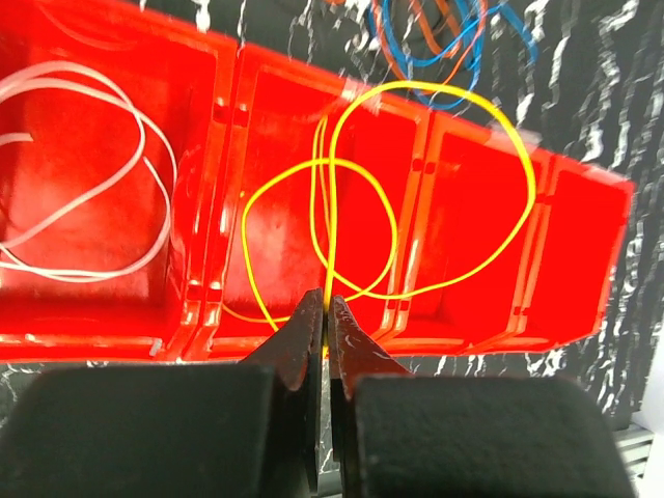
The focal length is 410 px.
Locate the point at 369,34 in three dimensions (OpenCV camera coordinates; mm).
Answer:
(28, -166, 306)

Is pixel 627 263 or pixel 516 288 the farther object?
pixel 627 263

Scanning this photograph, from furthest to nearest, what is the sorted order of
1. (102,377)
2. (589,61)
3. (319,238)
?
(589,61) > (319,238) > (102,377)

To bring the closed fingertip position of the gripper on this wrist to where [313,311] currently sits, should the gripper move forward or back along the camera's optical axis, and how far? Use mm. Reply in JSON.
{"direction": "back", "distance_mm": 27}

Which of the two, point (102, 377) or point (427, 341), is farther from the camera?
point (427, 341)

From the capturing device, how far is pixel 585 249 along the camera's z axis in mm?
379

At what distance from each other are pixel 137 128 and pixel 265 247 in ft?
0.362

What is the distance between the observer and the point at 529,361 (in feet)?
1.523

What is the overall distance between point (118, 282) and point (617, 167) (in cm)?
54.2

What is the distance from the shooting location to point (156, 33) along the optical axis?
17.4cm

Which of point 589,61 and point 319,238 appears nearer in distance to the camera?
point 319,238

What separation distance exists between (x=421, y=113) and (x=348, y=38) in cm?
10.2

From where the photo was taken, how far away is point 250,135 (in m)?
0.269

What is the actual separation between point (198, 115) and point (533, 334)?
0.362m

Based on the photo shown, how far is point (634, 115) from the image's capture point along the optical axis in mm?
478

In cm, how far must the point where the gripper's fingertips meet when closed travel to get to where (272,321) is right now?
15.2

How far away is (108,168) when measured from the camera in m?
0.238

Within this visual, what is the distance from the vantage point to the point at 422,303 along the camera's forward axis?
36.9cm

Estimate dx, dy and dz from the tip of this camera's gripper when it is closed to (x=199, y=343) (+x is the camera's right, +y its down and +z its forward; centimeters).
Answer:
(-7.3, 3.2, 7.7)

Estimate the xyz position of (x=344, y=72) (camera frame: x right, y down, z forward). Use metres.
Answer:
(0.008, -0.135, 0.302)

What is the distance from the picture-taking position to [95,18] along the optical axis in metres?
0.166

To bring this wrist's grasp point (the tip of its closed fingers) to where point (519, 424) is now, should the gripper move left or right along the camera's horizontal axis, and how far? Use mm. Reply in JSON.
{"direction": "right", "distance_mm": 17}

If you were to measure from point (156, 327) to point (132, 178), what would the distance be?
0.091 metres

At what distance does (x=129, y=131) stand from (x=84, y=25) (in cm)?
7.0

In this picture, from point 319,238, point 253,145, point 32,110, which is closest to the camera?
point 32,110

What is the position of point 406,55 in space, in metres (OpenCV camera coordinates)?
(0.058, -0.158, 0.322)

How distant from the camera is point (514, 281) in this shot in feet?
1.031
